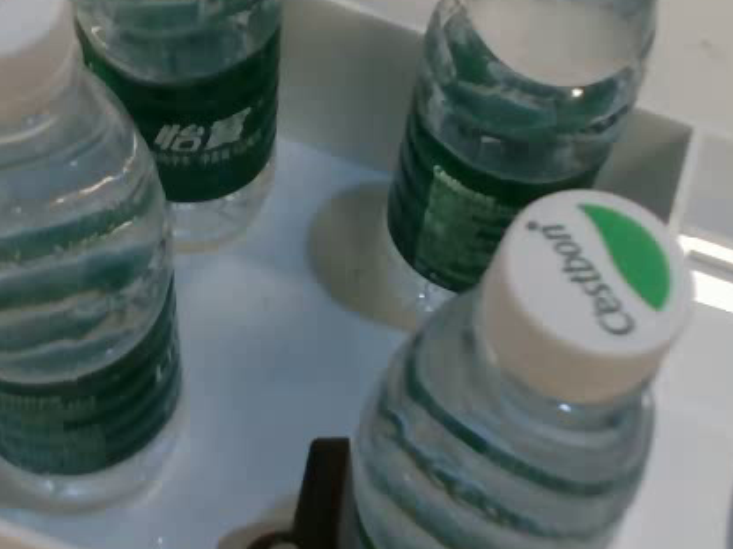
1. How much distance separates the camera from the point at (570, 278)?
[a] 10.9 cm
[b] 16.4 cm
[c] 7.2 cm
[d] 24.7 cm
[b] 16.4 cm
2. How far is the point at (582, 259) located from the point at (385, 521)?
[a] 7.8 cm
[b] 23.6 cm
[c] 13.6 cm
[a] 7.8 cm
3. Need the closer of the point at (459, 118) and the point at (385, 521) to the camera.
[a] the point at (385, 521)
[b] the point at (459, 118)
[a] the point at (385, 521)
